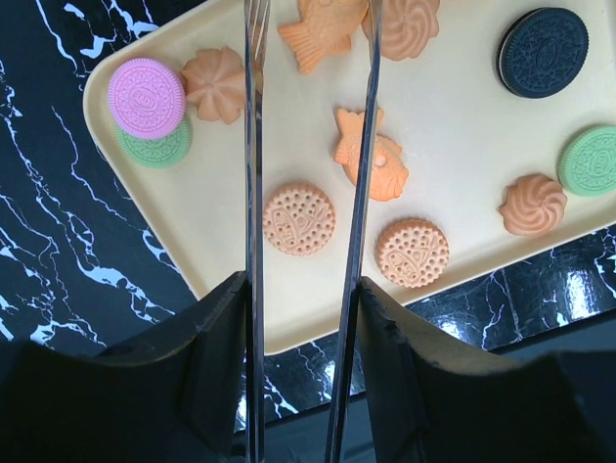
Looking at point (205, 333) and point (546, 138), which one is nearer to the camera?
point (205, 333)

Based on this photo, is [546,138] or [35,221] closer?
[546,138]

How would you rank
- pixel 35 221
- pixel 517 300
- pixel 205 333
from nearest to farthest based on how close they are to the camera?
pixel 205 333 < pixel 35 221 < pixel 517 300

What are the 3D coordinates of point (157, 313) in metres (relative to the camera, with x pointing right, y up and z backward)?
(-0.114, -0.063, -0.289)

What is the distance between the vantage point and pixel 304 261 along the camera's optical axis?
26.9cm

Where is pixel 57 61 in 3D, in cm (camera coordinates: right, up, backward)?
(-14.9, 10.1, -22.6)

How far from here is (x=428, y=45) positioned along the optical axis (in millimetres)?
219

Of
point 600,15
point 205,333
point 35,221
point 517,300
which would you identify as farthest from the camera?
point 517,300

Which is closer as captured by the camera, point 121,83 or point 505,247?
point 121,83

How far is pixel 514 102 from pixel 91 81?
0.817ft

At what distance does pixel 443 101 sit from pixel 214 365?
8.12 inches

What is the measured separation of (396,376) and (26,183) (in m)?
0.275

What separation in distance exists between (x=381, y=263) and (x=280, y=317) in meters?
0.088

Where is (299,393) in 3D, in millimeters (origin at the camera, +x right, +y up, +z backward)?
(-7, -136, -317)

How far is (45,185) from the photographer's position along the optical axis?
25.3cm

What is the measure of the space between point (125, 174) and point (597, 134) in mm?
292

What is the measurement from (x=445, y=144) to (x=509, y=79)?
4.9 cm

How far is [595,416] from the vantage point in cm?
3.2

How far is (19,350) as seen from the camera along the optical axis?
34 mm

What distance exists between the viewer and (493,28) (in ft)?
0.706

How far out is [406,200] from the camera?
0.252 m

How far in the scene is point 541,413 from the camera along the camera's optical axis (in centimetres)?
3.9

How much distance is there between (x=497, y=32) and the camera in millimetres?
216
